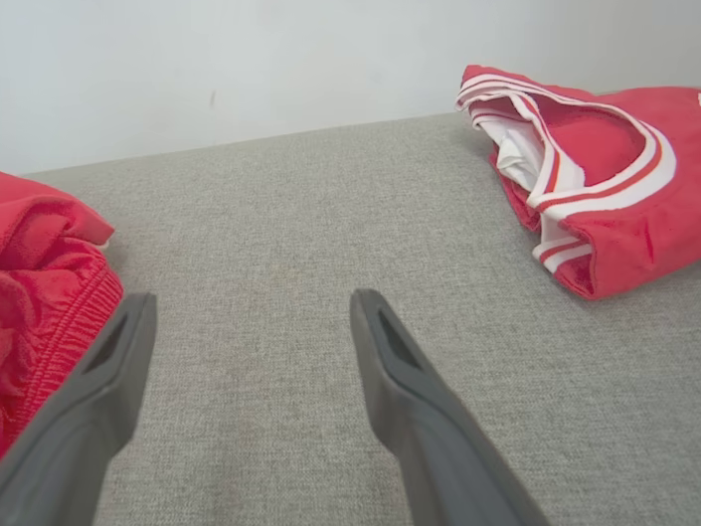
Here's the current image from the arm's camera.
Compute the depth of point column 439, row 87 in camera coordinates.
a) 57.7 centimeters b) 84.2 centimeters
a
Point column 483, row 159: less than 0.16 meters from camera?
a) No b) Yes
a
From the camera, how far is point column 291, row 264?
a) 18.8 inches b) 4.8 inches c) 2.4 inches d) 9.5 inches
d
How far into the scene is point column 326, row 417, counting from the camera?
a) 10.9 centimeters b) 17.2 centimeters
b
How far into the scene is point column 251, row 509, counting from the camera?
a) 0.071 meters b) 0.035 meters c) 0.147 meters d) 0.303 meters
c
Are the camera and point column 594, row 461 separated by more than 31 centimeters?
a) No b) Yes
a
